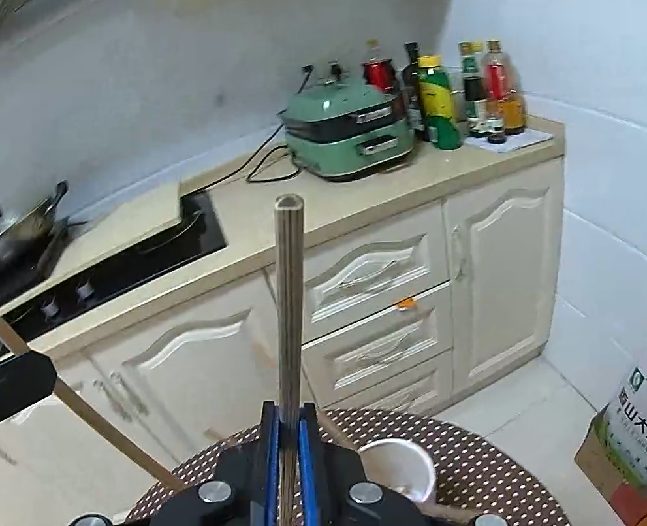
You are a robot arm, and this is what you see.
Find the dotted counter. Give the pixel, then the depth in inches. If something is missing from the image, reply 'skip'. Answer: (516, 496), 12.8 in
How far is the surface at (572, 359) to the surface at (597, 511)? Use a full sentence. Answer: Going straight from the surface at (572, 359) to the surface at (597, 511) covers 19.5 in.
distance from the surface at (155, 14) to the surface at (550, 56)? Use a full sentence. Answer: In the real scene, the surface at (155, 14) and the surface at (550, 56) are separated by 40.5 in, point to point.
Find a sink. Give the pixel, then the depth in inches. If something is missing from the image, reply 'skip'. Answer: skip
